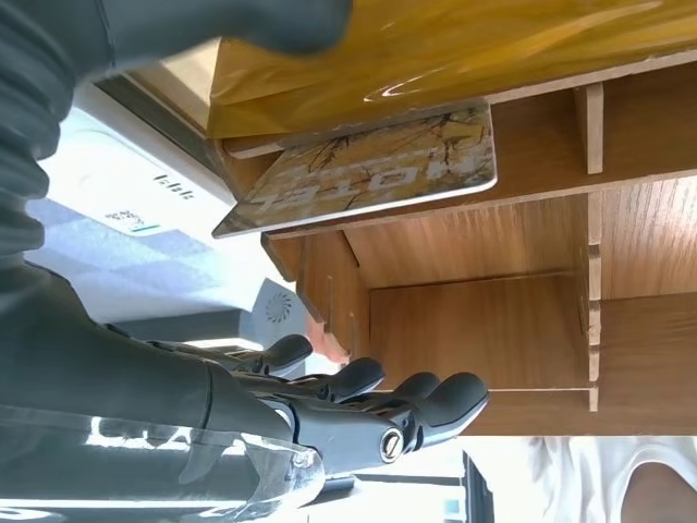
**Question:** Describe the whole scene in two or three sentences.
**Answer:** A black robotic hand reaches in from the left beside a wooden rack divided into compartments. A thin card printed with the word HOTEL sticks out of the rack, near a shiny amber-coloured film. Bright white surfaces show at the left, and white fabric hangs in the lower right corner.

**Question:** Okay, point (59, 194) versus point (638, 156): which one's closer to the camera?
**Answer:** Point (638, 156).

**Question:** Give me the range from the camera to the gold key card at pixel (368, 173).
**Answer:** 9.7 cm.

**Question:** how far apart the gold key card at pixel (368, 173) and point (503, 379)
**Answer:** 14.3 cm.

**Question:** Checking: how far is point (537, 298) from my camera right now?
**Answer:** 21.2 cm.

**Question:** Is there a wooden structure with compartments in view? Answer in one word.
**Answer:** Yes

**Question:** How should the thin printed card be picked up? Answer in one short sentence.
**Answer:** Pinch it gently by its edges so it doesn't bend or slip.

